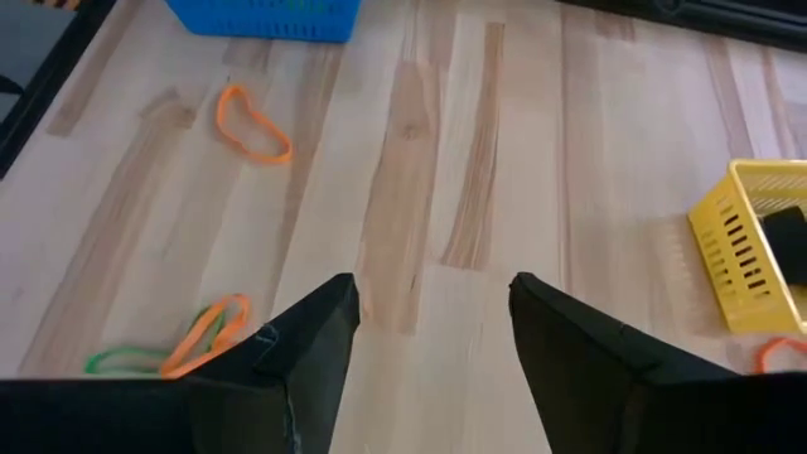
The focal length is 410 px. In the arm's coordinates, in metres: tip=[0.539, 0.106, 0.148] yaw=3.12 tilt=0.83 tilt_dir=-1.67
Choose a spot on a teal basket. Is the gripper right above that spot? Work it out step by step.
Teal basket: pixel (259, 25)
Spot straight below the gripper: (399, 368)
Error right in the picture ≈ -0.112 m
Error up in the picture ≈ 0.245 m
Picture right, in the arm's axes = (cos(yaw), sin(yaw)) = (cos(3.12), sin(3.12)) = (-1.000, 0.022)
Picture up, in the arm's axes = (-sin(yaw), cos(yaw)) = (-0.022, -1.000)
Move = error right * picture right + error up * picture up = -0.112 * (-1.000, 0.022) + 0.245 * (-0.022, -1.000) = (0.107, -0.247) m
New position = tip + move = (0.539, 0.106) + (0.107, -0.247) = (0.646, -0.141) m
Length of the move = sqrt(0.107^2 + (-0.247)^2) = 0.269 m
Lined up (within 0.02 m)? 0.269 >= 0.02, so no
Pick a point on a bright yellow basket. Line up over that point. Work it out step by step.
Bright yellow basket: pixel (763, 184)
Spot straight below the gripper: (399, 368)
Error right in the picture ≈ 0.248 m
Error up in the picture ≈ 0.118 m
Picture right, in the arm's axes = (cos(yaw), sin(yaw)) = (cos(3.12), sin(3.12)) = (-1.000, 0.022)
Picture up, in the arm's axes = (-sin(yaw), cos(yaw)) = (-0.022, -1.000)
Move = error right * picture right + error up * picture up = 0.248 * (-1.000, 0.022) + 0.118 * (-0.022, -1.000) = (-0.251, -0.113) m
New position = tip + move = (0.539, 0.106) + (-0.251, -0.113) = (0.288, -0.007) m
Length of the move = sqrt((-0.251)^2 + (-0.113)^2) = 0.275 m
Lined up to begin with (within 0.02 m)? 0.275 >= 0.02, so no
